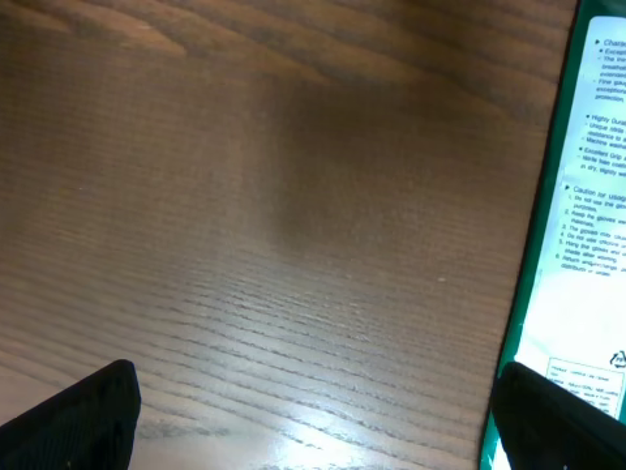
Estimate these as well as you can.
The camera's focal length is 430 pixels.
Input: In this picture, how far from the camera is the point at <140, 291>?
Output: about 213 mm
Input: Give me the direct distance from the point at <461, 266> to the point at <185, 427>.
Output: about 159 mm
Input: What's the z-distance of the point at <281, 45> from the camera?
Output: about 205 mm
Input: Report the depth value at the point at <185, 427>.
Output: about 214 mm
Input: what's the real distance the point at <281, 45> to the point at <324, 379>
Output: about 165 mm
